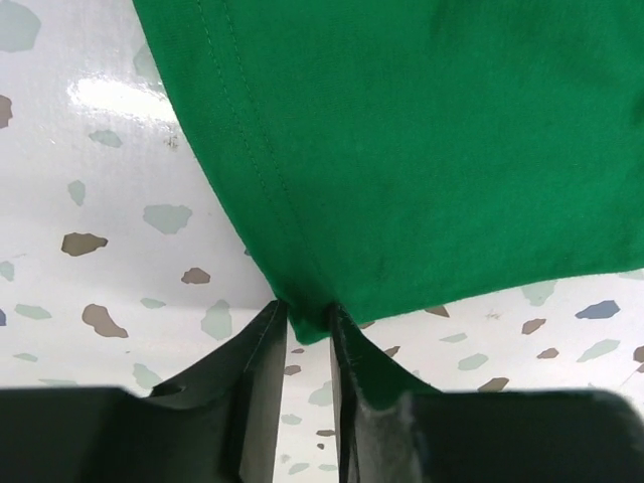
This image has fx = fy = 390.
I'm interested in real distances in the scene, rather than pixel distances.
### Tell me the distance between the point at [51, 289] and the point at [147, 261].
About 3.8 centimetres apart.

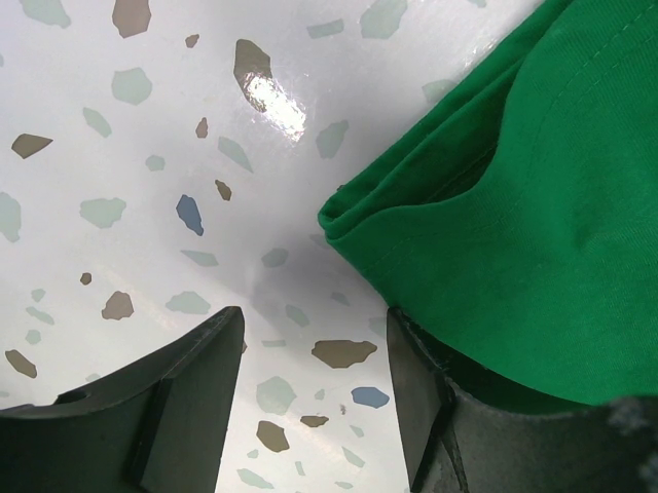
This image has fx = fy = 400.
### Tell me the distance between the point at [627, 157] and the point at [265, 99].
About 10.9 centimetres apart.

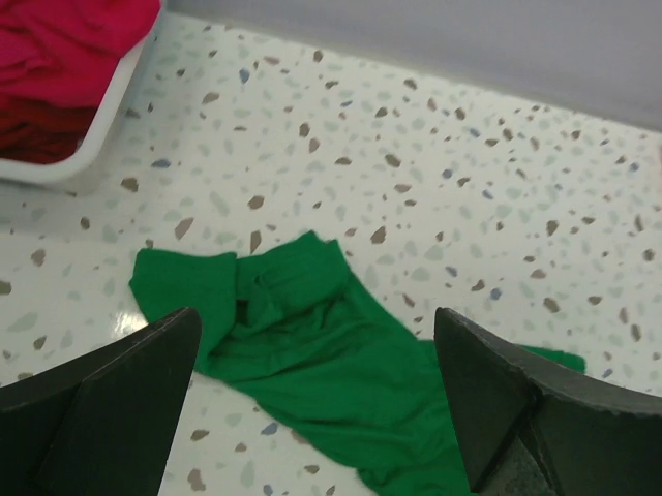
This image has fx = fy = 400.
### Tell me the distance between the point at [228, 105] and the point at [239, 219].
About 14.7 centimetres apart.

